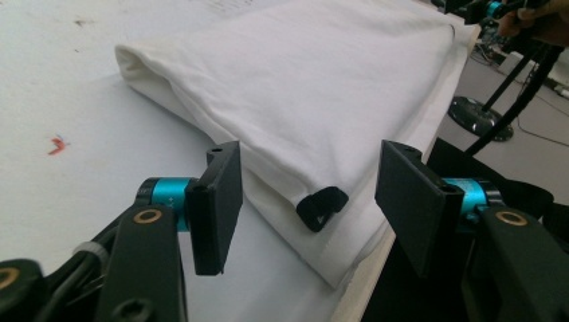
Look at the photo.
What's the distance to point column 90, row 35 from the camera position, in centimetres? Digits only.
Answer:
21.5
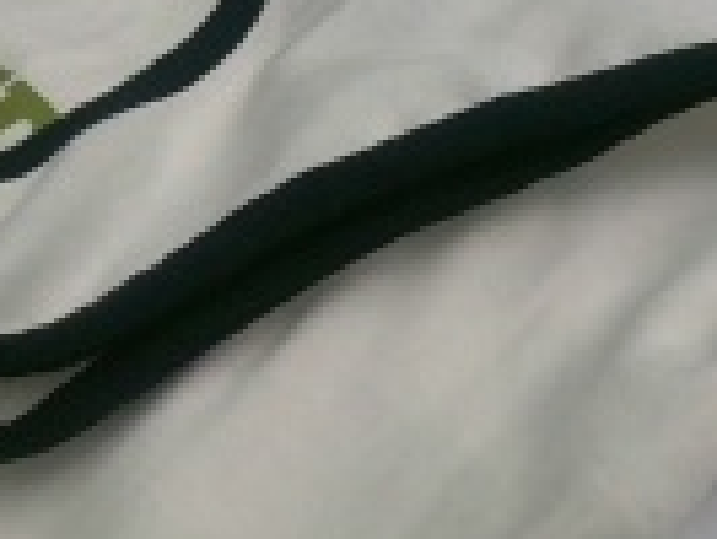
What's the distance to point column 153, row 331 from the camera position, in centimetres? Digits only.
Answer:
15.6
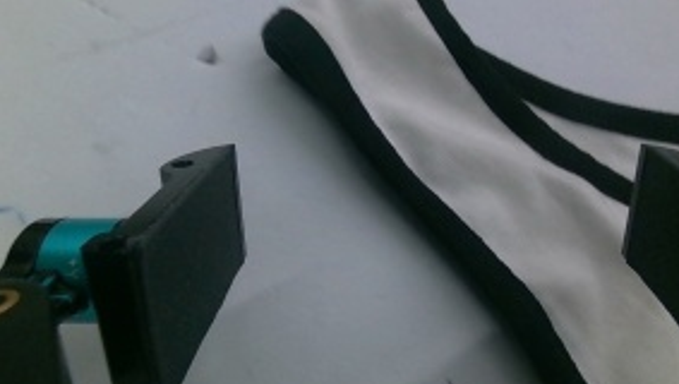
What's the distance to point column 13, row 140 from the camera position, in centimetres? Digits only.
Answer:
12.0
